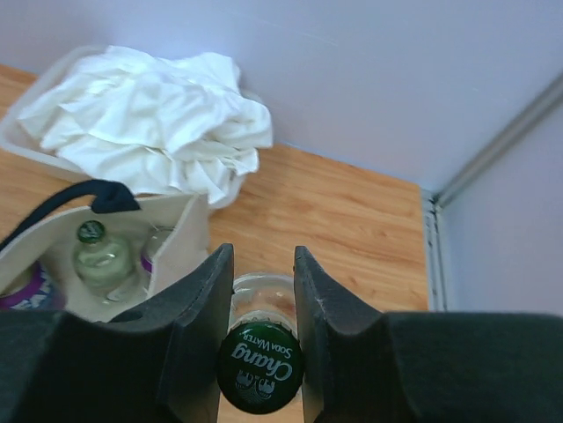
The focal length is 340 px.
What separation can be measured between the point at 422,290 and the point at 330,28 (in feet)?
1.505

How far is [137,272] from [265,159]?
0.344m

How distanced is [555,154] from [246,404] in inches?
23.55

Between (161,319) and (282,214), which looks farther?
(282,214)

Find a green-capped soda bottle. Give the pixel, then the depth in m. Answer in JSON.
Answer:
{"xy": [260, 367], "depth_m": 0.093}

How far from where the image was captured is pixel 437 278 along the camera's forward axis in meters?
0.646

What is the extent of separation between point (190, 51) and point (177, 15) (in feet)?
0.197

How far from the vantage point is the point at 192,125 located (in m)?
0.449

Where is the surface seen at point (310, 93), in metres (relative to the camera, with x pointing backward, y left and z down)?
(-0.612, -0.057, -0.206)

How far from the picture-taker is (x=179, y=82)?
45.0 cm

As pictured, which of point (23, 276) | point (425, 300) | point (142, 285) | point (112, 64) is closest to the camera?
point (23, 276)

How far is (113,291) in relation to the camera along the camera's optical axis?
0.421 m

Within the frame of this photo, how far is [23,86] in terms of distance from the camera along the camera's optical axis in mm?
651

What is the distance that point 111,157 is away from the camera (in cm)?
44.2

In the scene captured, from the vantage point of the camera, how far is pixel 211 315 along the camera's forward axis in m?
0.076

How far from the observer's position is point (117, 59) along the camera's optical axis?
21.11 inches

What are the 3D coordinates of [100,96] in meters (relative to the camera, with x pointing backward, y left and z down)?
(-0.476, 0.250, -0.158)

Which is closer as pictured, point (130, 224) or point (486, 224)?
point (130, 224)
